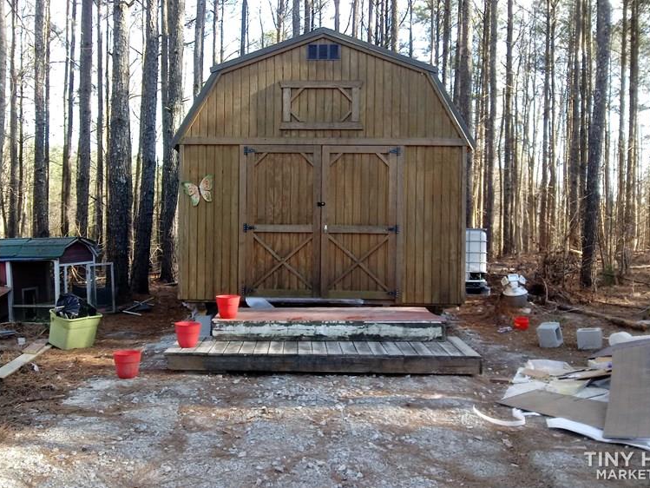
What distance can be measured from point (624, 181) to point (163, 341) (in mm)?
17745

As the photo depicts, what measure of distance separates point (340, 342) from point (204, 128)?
146 inches

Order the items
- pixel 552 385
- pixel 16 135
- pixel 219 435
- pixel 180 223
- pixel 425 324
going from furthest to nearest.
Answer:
1. pixel 16 135
2. pixel 180 223
3. pixel 425 324
4. pixel 552 385
5. pixel 219 435

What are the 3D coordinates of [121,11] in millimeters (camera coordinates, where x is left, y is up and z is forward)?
(3812, 4359, 10258)

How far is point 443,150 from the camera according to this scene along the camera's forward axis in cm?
803

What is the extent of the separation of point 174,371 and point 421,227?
13.3ft

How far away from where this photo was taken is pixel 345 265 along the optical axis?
8032 mm

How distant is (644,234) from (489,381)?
21.2 meters

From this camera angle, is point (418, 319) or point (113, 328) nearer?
point (418, 319)

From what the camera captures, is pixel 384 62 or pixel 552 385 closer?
pixel 552 385

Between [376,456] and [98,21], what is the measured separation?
2029 centimetres

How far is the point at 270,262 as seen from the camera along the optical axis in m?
7.99

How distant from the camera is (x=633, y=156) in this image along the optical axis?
76.7 ft

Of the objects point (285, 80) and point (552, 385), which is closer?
point (552, 385)

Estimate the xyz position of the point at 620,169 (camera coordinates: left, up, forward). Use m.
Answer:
(-9.28, 2.34, 18.22)

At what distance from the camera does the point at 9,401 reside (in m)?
4.58

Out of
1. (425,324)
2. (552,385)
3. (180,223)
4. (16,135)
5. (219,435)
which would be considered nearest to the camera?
(219,435)

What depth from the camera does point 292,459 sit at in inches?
144

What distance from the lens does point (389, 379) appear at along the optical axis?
220 inches

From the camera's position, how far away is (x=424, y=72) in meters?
8.09

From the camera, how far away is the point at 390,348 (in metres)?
6.03

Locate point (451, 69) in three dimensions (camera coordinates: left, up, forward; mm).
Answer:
(-5111, 7090, 23022)

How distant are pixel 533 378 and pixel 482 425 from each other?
4.56 feet
